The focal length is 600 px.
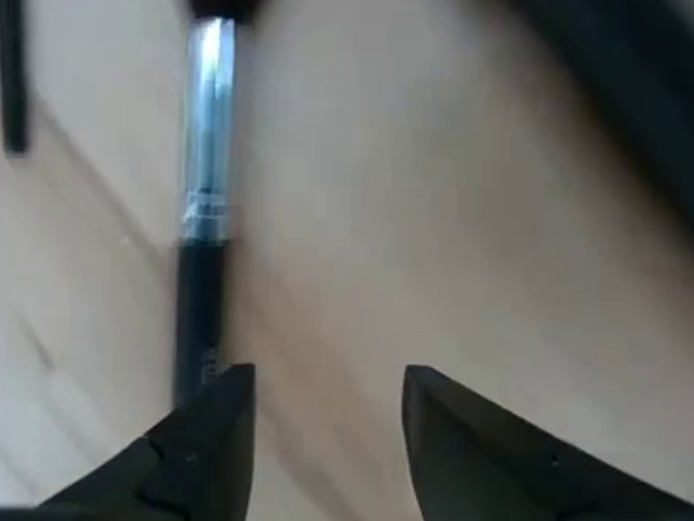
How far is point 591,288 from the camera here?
0.457 ft

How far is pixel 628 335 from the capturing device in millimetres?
140

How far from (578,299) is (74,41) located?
0.446 ft

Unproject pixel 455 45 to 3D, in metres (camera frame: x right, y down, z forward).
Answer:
(0.023, -0.047, 0.136)

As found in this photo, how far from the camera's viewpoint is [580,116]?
0.443ft

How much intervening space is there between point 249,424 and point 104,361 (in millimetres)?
85

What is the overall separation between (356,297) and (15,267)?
0.310 feet

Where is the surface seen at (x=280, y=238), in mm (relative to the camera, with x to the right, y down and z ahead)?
(-17, -5, 146)

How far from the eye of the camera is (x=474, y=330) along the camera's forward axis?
5.66 inches

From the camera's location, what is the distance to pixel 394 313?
0.146 meters

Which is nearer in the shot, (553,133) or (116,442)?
(553,133)

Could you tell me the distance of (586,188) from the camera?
137 mm

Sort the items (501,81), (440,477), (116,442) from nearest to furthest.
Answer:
(440,477) → (501,81) → (116,442)

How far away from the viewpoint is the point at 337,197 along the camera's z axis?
143 millimetres

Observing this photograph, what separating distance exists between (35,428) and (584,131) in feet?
0.531

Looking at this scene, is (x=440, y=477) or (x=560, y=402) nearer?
(x=440, y=477)

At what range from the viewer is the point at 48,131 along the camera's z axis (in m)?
0.150

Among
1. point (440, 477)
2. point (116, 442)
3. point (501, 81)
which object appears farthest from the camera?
point (116, 442)

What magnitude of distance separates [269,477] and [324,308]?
1.93 inches

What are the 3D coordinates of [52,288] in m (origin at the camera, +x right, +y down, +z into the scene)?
(-0.081, 0.007, 0.156)

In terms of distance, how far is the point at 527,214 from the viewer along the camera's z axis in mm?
139

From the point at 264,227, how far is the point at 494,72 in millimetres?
62

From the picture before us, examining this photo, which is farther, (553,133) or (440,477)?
(553,133)
